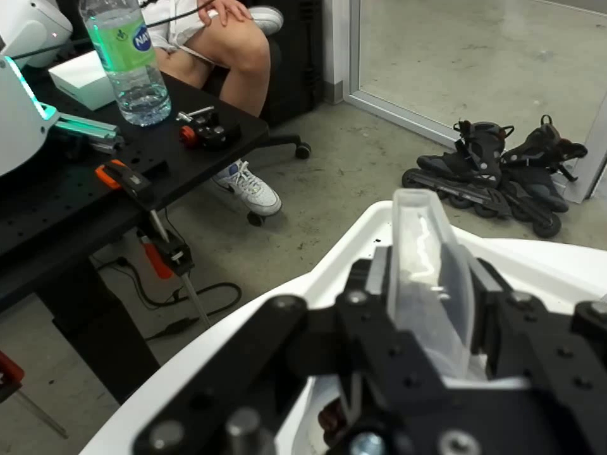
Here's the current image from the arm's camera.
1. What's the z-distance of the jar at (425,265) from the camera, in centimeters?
The jar at (425,265) sits about 16.7 cm away.
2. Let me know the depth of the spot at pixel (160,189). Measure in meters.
About 0.510 m from the camera.
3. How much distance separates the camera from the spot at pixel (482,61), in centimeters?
Close to 268.2 cm.
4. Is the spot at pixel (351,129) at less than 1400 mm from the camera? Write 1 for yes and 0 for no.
0
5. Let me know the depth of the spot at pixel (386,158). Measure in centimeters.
It's roughly 198.4 cm from the lens.
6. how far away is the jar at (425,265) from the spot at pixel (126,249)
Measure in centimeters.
Around 166.6 cm.
